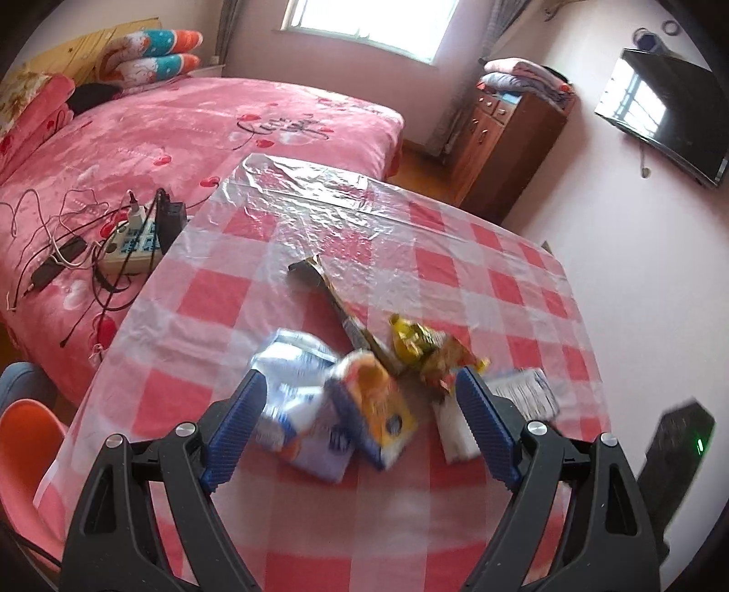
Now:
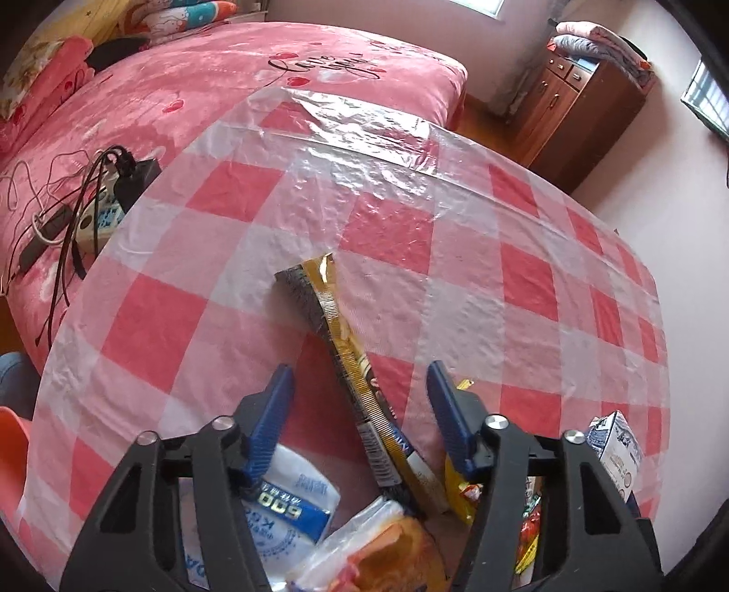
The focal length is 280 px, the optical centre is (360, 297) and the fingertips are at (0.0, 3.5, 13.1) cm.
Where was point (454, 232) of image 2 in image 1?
[384, 244]
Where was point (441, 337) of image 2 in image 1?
[381, 293]
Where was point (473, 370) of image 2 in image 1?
[402, 309]
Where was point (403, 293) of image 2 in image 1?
[358, 274]
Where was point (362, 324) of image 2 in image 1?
[337, 288]
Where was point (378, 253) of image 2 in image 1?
[342, 256]
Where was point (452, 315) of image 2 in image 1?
[386, 283]
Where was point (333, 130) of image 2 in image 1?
[305, 187]
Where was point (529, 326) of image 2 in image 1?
[437, 290]
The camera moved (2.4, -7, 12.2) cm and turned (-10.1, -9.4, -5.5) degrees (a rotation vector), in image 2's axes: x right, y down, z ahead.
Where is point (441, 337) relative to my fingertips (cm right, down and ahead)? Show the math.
In image 1: (381, 293)
Lens distortion: small
Without the rotation = (381, 293) rotated by (10.1, 9.4, 5.5) degrees = (432, 247)
Parallax in y = 247 - 337 = -90 px
Pixels from centre = 247 - 297 = -50 px
Depth = (focal length · move down - pixels from centre · move ahead) / parallax = (280 · (-7) - (-50) · 12.2) / (-90) = (-1960 - (-610)) / (-90) = -1350 / (-90) = 15.0 cm
Right of the camera ≈ 4.5 cm
Down from the camera ≈ 2.2 cm
Offset = (right, down, depth) - fingertips = (4.5, 2.2, 15.0) - (0.0, 3.5, 13.1) = (4.5, -1.3, 1.9) cm
Is that point where the fingertips would close? no
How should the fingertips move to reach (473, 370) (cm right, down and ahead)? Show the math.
In image 1: (402, 309)
Lens distortion: small
Without the rotation = (402, 309) rotated by (10.1, 9.4, 5.5) degrees = (452, 265)
Parallax in y = 265 - 370 = -105 px
Pixels from centre = 265 - 297 = -32 px
Depth = (focal length · move down - pixels from centre · move ahead) / parallax = (280 · (-7) - (-32) · 12.2) / (-105) = (-1960 - (-390.4)) / (-105) = -1569.6 / (-105) = 14.9 cm
Right of the camera ≈ 6.6 cm
Down from the camera ≈ 4.3 cm
Offset = (right, down, depth) - fingertips = (6.6, 4.3, 14.9) - (0.0, 3.5, 13.1) = (6.6, 0.8, 1.8) cm
Is that point where the fingertips would close? no
